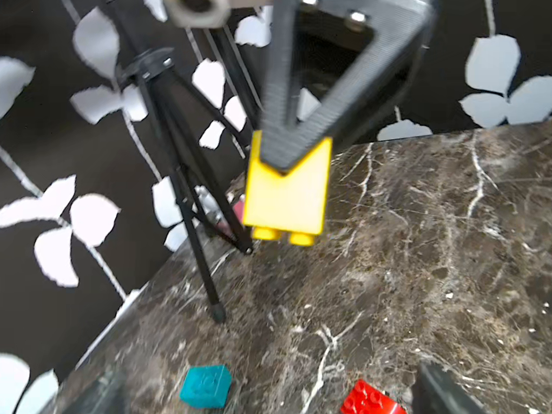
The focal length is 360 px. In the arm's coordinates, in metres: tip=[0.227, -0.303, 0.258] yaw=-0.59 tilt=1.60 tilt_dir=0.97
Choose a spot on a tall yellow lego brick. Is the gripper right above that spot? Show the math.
Tall yellow lego brick: at (286, 199)
Where the gripper would land: below the picture
Error right in the picture ≈ 0.014 m
Error up in the picture ≈ 0.065 m
Picture right, in the arm's axes = (cos(yaw), sin(yaw)) = (cos(-0.59), sin(-0.59)) = (0.831, -0.556)
Picture up, in the arm's axes = (-sin(yaw), cos(yaw)) = (0.556, 0.831)
Move = error right × picture right + error up × picture up = 0.014 × (0.831, -0.556) + 0.065 × (0.556, 0.831) = (0.048, 0.046) m
New position = tip + move = (0.227, -0.303) + (0.048, 0.046) = (0.275, -0.257) m
Distance to move = √(0.048² + 0.046²) = 0.066 m
Lined up (within 0.02 m)? 0.066 ≥ 0.02, so no
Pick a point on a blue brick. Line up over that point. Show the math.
Blue brick: at (207, 384)
Where the gripper would land: below the picture
Error right in the picture ≈ -0.168 m
Error up in the picture ≈ 0.199 m
Picture right, in the arm's axes = (cos(yaw), sin(yaw)) = (cos(-0.59), sin(-0.59)) = (0.831, -0.556)
Picture up, in the arm's axes = (-sin(yaw), cos(yaw)) = (0.556, 0.831)
Move = error right × picture right + error up × picture up = -0.168 × (0.831, -0.556) + 0.199 × (0.556, 0.831) = (-0.029, 0.259) m
New position = tip + move = (0.227, -0.303) + (-0.029, 0.259) = (0.198, -0.044) m
Distance to move = √((-0.029)² + 0.259²) = 0.261 m
Already lined up (within 0.02 m)? 0.261 ≥ 0.02, so no
